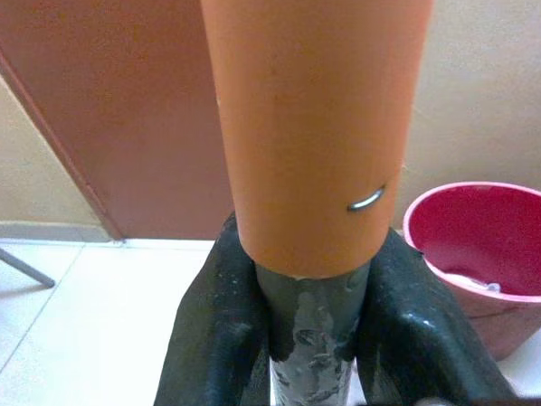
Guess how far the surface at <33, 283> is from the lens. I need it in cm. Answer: 103.9 centimetres
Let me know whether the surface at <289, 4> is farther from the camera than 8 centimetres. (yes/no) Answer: no
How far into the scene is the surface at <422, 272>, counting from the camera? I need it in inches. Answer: 2.6 inches
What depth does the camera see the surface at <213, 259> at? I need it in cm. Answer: 7.2 centimetres
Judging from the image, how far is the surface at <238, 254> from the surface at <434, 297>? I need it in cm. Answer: 3.5 centimetres
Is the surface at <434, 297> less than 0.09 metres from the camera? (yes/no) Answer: yes
